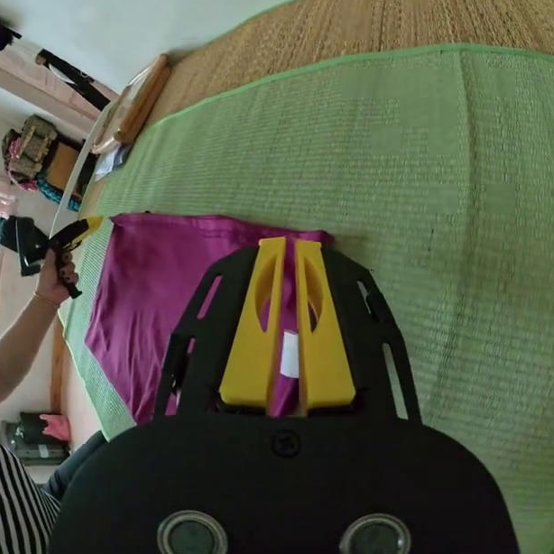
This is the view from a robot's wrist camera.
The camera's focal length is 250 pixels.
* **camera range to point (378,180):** 10.4 in
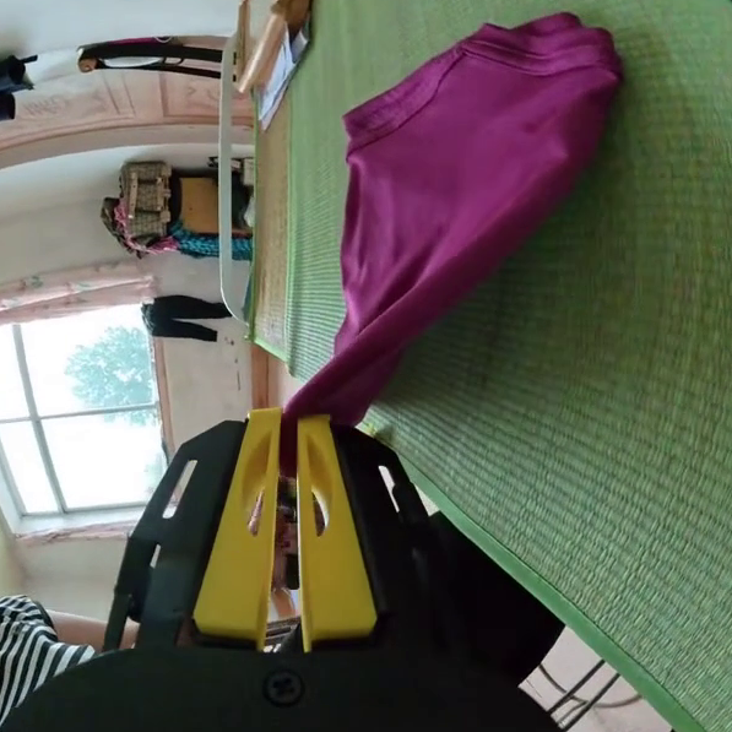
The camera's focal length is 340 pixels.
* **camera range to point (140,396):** 145.6 in
